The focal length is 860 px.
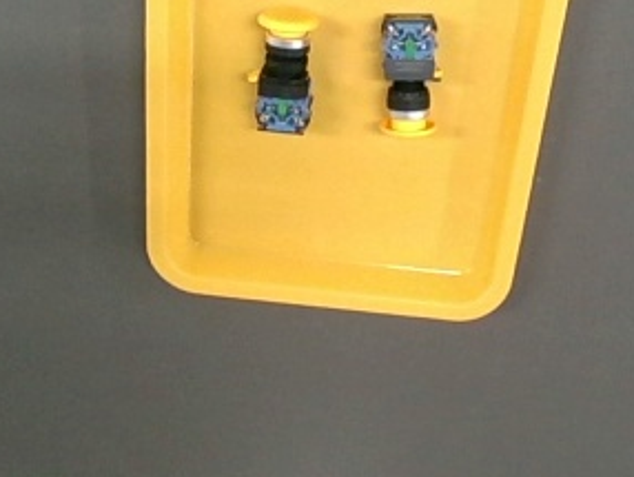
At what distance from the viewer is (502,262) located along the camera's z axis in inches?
24.41

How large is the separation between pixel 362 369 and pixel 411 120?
9.03 inches

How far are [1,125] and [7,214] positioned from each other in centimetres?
7.1

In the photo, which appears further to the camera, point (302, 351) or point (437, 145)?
point (302, 351)

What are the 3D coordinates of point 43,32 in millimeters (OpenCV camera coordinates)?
(-188, -142, 597)

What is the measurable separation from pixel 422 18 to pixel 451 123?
0.270 feet

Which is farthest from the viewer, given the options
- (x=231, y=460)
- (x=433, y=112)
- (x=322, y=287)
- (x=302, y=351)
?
(x=231, y=460)

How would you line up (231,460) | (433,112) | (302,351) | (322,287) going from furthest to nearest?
(231,460) → (302,351) → (322,287) → (433,112)

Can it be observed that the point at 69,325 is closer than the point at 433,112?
No

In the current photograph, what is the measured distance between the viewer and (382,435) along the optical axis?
728mm

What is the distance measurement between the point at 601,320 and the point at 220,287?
0.30 metres

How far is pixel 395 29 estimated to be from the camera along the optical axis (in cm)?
54.6

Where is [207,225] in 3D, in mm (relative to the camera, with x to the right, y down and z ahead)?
(-81, -10, 650)

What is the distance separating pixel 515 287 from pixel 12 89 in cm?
39.7

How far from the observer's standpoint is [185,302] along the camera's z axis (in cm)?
68.5

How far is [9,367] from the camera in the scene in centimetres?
72.6

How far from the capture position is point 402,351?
689 mm

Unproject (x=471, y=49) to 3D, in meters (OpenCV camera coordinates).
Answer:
(0.105, -0.128, 0.575)

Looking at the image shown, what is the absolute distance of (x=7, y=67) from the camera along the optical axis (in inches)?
24.03

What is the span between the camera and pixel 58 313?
69.9 cm

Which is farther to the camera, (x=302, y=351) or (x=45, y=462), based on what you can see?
(x=45, y=462)

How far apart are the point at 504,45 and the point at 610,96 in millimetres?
84

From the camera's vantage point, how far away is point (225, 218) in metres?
0.65
